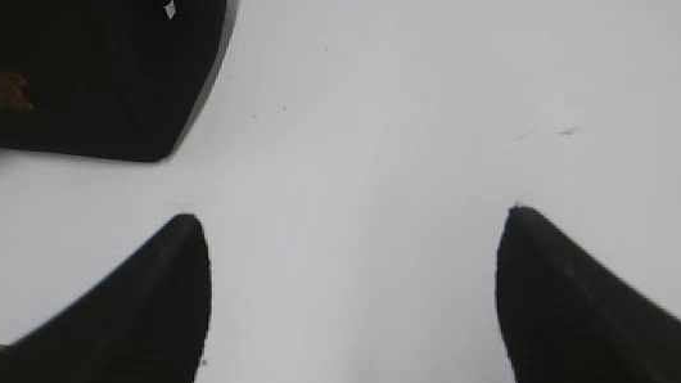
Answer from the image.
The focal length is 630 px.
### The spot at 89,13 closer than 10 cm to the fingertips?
No.

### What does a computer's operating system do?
It manages the computer's hardware and lets other programs run on it.

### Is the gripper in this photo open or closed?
Open

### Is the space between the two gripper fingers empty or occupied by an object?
The space between the fingers is empty, with only the pale surface showing.

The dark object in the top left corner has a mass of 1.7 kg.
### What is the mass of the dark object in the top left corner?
1.7 kg

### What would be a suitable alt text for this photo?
Wrist-camera view of a pale, lightly marked surface with a dark object in the top left corner.

